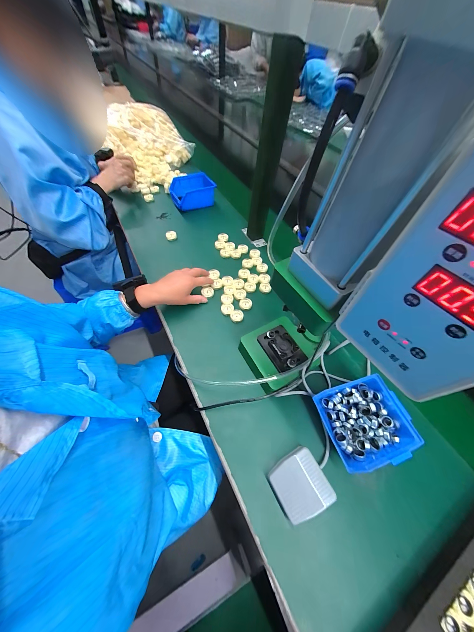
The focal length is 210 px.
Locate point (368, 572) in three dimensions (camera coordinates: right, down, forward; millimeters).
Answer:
(189, 371, 301)

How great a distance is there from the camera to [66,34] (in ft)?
1.47

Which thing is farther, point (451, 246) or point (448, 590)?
point (448, 590)

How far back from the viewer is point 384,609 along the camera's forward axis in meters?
0.28

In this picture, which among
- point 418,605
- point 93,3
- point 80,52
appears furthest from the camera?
point 93,3

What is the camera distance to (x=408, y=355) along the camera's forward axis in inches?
6.22

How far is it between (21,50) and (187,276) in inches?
29.62

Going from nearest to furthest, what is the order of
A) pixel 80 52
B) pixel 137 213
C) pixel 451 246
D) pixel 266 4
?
1. pixel 451 246
2. pixel 266 4
3. pixel 80 52
4. pixel 137 213

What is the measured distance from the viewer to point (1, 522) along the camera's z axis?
0.14 meters

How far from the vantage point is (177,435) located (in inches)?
19.18

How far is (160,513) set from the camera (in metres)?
0.31

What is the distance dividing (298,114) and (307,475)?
1.98 metres

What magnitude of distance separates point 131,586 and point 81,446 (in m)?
0.14

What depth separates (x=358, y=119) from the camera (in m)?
0.14

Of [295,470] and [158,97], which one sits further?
[158,97]

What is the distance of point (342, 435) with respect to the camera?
367mm

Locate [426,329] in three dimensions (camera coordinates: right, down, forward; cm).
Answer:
(12.7, 0.9, 13.9)

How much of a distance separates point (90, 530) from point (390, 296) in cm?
32.7

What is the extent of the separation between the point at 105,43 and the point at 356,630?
299.5cm

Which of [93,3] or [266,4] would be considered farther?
[93,3]

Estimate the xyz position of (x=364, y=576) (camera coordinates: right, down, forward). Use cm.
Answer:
(18.3, 37.5, 29.9)

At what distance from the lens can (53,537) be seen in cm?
16.8

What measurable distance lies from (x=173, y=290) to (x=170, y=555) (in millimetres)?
1132
